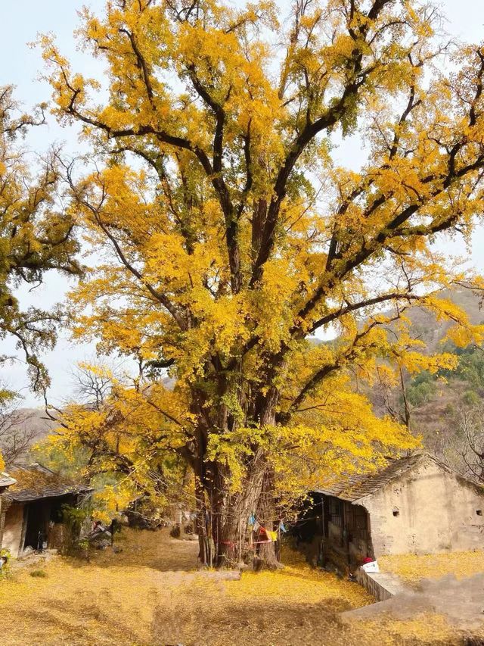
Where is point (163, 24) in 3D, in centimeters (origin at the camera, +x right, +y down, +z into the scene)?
(-197, -749, 1155)

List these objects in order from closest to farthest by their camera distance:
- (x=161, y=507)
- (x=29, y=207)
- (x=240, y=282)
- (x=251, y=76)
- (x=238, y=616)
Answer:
(x=238, y=616) < (x=251, y=76) < (x=240, y=282) < (x=161, y=507) < (x=29, y=207)

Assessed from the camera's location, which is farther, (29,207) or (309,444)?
(29,207)

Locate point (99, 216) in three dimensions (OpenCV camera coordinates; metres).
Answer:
(-3.89, -2.89, 12.55)

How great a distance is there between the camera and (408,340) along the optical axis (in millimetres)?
14367

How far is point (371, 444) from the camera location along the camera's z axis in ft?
49.8

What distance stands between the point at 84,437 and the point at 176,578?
17.4 feet

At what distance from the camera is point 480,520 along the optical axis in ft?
53.4

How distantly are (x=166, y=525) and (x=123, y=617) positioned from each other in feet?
73.8

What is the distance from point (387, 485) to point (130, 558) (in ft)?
41.7

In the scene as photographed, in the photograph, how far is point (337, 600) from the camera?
11.1 m

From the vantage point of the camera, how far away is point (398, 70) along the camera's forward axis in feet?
37.0

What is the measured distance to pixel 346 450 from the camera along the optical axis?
41.9 feet

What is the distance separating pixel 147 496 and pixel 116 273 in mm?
10930

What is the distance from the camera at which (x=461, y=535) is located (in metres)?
16.2

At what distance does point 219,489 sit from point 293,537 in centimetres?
1079

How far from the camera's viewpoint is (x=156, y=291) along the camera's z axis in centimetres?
1262

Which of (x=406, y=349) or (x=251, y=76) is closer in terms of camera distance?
(x=251, y=76)

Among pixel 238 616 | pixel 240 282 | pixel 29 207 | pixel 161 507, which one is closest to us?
pixel 238 616

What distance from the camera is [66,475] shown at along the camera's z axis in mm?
26078

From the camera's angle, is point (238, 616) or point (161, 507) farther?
point (161, 507)

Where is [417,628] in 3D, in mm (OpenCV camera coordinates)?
(3171, 5533, 8320)

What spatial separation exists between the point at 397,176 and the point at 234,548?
1074cm
